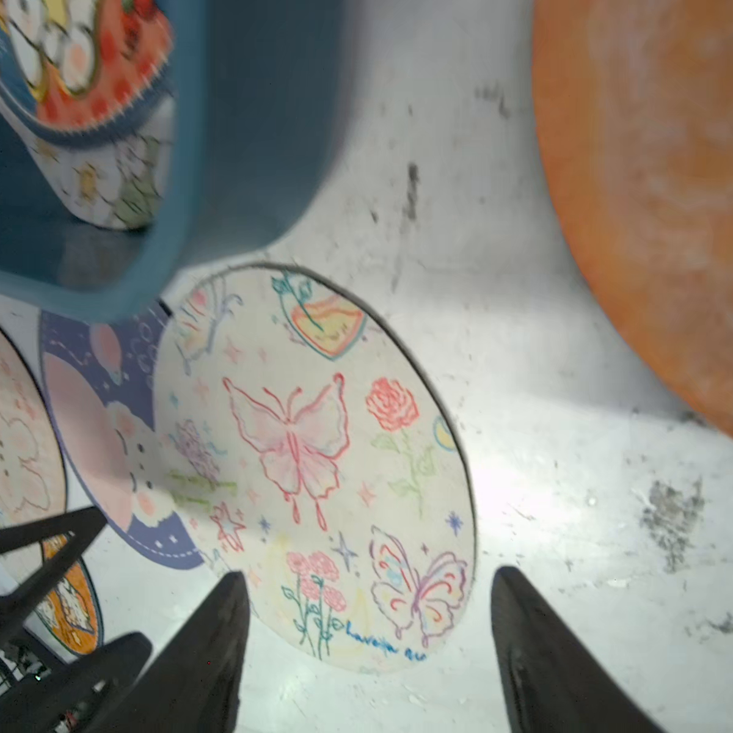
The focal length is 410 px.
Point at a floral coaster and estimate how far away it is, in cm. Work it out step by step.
Position in the image: (319, 477)
Edge pixels: (194, 289), (435, 651)
Size in pixels = √((435 − 194)² + (651 − 289)²) = 435 px
True size ≈ 18.2 cm
Depth = focal length × true size ÷ size in pixels = 410 × 18.2 ÷ 435 = 17.2 cm
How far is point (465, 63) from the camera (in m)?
0.115
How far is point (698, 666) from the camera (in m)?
0.125
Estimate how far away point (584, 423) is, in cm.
12.3
